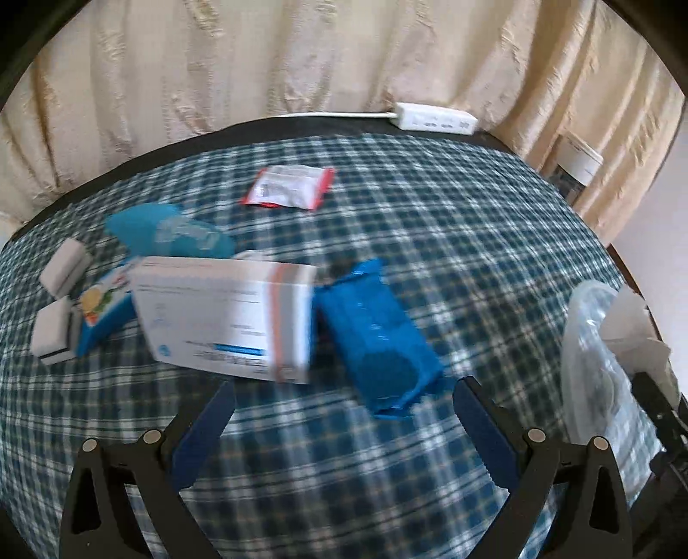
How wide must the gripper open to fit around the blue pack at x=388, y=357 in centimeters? 4.6 cm
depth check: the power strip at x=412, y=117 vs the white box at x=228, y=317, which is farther the power strip
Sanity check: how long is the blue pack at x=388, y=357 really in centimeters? 8.6 cm
